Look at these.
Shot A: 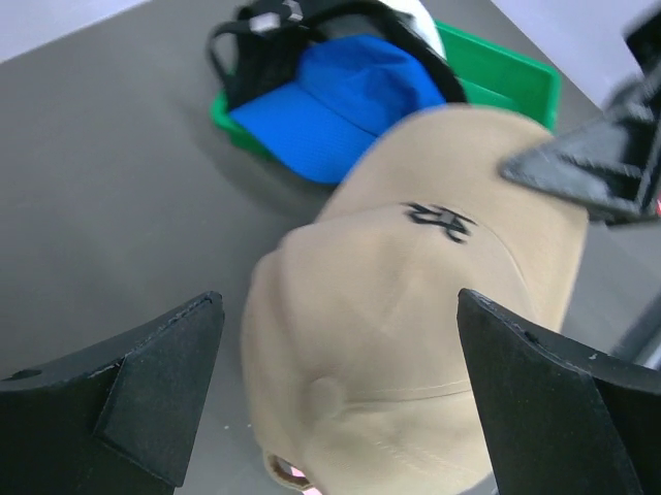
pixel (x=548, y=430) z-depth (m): 0.083
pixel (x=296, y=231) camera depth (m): 0.231
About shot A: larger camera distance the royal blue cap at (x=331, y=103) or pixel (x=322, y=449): royal blue cap at (x=331, y=103)
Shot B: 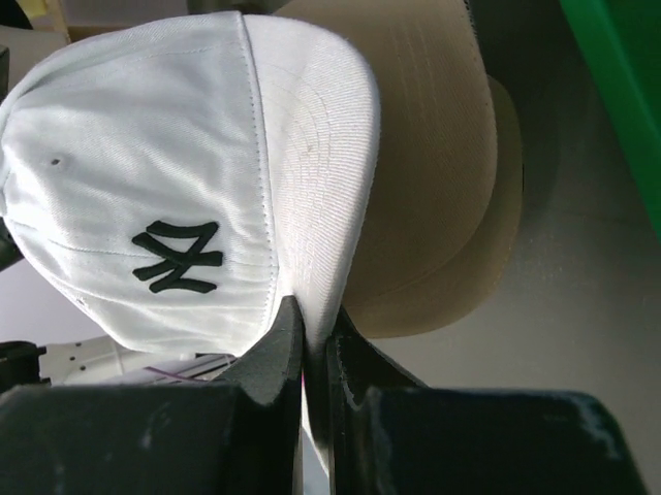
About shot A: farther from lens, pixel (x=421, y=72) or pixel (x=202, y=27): pixel (x=202, y=27)
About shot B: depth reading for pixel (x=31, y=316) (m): 0.796
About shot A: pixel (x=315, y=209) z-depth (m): 0.468
